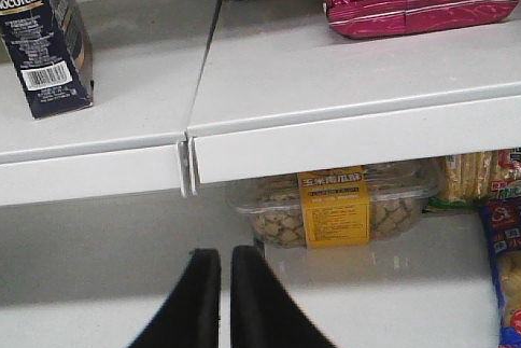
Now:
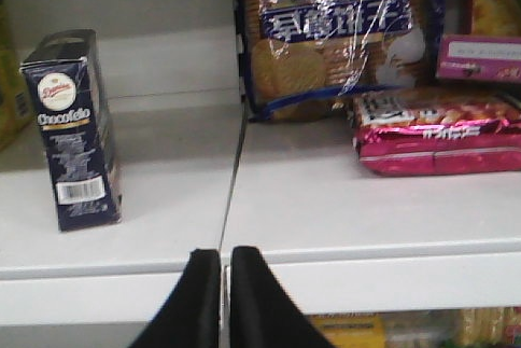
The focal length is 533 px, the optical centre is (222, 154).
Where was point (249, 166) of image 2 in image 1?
[221, 42]
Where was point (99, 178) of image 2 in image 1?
[63, 62]
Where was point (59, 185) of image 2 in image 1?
[24, 72]
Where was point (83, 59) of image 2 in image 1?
out of view
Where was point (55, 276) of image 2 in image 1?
[31, 161]
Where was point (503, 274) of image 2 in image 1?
[463, 123]
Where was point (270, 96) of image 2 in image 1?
out of view
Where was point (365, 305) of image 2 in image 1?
[329, 164]
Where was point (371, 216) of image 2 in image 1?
[338, 79]
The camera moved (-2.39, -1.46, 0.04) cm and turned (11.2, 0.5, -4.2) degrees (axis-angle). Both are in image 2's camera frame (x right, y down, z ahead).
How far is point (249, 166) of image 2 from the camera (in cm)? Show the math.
Same point in image 1: (221, 42)
Lens distortion: small
Corrected for the turn = (221, 42) rotated by (-11.2, -0.5, 4.2) degrees = (221, 148)
Shift in x = 221 − 249 = -28 px
Pixels from centre = 221 − 222 = -1 px
Depth = (focal length × move right − pixels from centre × move ahead) / shift = (533 × (-2.39) − (-1) × 0.04) / (-28) = (-1273.87 − (-0.04)) / (-28) = -1273.83 / (-28) = 45.5 cm
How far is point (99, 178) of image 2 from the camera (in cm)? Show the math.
Same point in image 1: (63, 62)
Lens distortion: small
Corrected for the turn = (63, 62) rotated by (-11.2, -0.5, 4.2) degrees = (64, 156)
Shift in x = 64 − 99 = -35 px
Pixels from centre = 64 − 222 = -158 px
Depth = (focal length × move right − pixels from centre × move ahead) / shift = (533 × (-2.39) − (-158) × 0.04) / (-35) = (-1273.87 − (-6.32)) / (-35) = -1267.55 / (-35) = 36.2 cm
